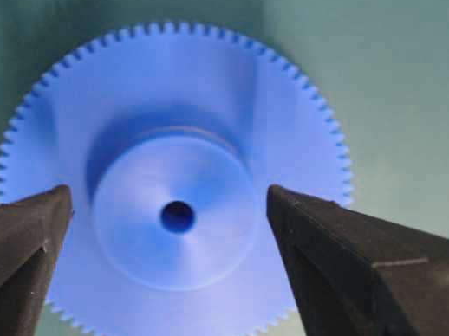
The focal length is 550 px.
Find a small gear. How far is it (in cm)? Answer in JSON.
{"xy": [169, 124], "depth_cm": 19.3}
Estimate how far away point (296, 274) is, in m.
0.143
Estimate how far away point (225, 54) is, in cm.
18.8
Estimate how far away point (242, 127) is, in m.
0.195
